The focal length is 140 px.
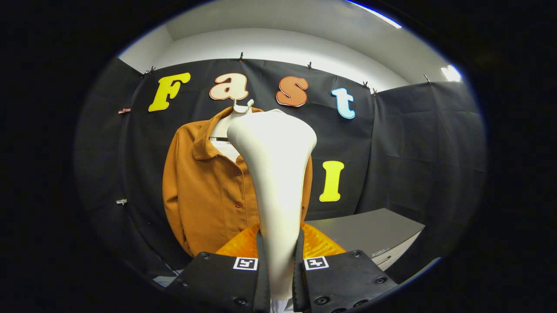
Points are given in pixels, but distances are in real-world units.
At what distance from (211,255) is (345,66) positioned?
1496 mm

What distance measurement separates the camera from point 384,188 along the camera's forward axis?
868mm

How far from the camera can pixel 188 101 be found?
2.076 feet

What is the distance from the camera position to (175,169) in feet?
1.045

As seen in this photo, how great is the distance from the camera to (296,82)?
79.3cm

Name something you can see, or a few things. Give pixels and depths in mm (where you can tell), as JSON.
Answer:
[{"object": "black booth wall", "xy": [391, 139], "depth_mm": 838}, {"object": "pale hanger", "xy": [237, 115]}, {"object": "garment steamer", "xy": [276, 174], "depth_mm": 110}]

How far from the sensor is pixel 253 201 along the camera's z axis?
0.358m

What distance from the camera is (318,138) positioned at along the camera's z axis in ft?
2.840

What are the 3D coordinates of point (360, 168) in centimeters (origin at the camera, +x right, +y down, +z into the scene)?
(59.8, 5.0, 97.1)

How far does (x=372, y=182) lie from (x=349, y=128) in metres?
0.516

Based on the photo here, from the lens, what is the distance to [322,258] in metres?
0.064

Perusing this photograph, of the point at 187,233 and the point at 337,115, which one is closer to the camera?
the point at 187,233

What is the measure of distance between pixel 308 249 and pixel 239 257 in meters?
0.049

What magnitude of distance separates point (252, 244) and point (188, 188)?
321 mm

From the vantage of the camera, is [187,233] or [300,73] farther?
[300,73]

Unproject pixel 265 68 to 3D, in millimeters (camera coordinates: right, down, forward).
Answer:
(-107, -708, 739)

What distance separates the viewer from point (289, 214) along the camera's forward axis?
10.5cm

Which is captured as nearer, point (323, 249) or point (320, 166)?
point (323, 249)
